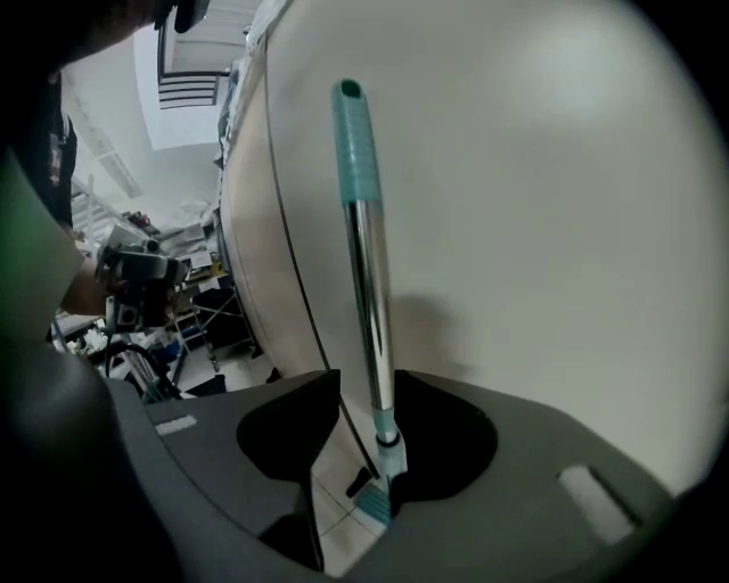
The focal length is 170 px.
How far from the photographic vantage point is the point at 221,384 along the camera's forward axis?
0.993 meters

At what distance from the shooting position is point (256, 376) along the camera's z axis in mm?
1280

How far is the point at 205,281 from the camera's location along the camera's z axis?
6.816 ft

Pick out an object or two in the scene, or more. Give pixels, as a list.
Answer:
- plain cream wall (547,206)

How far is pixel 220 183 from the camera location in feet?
3.273

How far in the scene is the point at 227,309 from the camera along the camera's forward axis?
4.902ft

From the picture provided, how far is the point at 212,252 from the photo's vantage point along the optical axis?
7.014 feet

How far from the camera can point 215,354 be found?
1538mm
